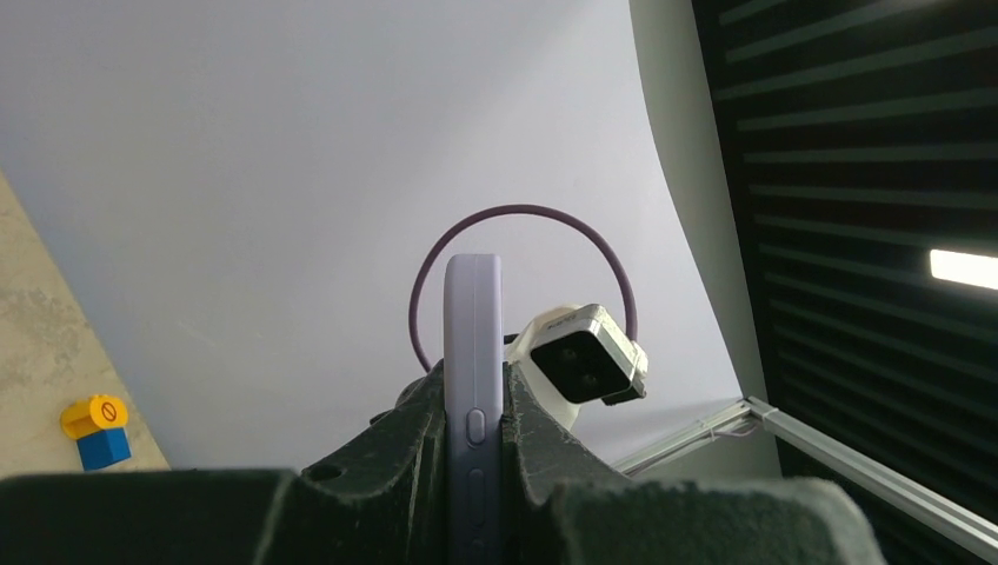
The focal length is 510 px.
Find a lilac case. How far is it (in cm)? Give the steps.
Location: (472, 279)
Opposite edges: (445, 409), (501, 409)
Apparent span = 501 - 445 = 56 px
Real span ≈ 1.2 cm
Distance from the camera = focal length · real span / apparent span = 510 · 1.2 / 56 = 10.9 cm
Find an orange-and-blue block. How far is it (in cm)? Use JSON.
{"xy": [94, 418], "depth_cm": 56.5}
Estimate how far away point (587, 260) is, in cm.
87.3
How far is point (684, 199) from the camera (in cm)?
244.0
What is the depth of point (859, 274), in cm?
208.8
